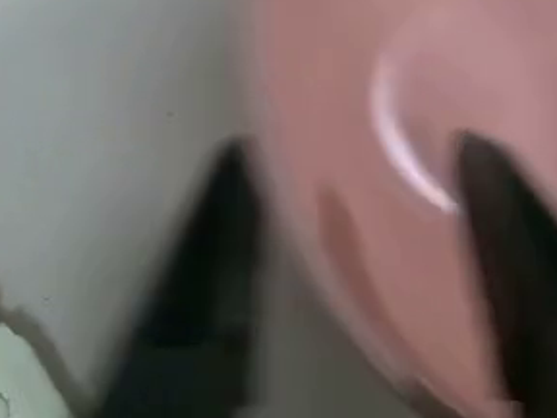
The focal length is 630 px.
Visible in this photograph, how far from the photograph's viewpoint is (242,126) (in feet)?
0.583

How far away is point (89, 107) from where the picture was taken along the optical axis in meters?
0.172

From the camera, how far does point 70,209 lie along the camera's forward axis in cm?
16.5

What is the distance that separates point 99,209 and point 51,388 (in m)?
0.045

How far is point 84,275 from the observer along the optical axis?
16.1 cm

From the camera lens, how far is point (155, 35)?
0.589ft

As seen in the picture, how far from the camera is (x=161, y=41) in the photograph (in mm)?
180

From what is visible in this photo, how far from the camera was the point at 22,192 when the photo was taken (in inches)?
6.44

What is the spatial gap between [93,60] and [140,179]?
0.117 feet

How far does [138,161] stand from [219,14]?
50 mm

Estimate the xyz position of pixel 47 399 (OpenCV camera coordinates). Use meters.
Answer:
(-0.052, 0.043, 0.146)

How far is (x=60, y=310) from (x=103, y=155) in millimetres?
41

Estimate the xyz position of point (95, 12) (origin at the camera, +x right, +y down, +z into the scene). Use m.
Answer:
(-0.051, -0.055, 0.178)

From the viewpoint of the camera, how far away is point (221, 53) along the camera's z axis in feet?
0.596

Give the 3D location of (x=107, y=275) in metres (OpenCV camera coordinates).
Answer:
(-0.043, 0.017, 0.163)

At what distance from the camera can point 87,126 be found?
171 mm
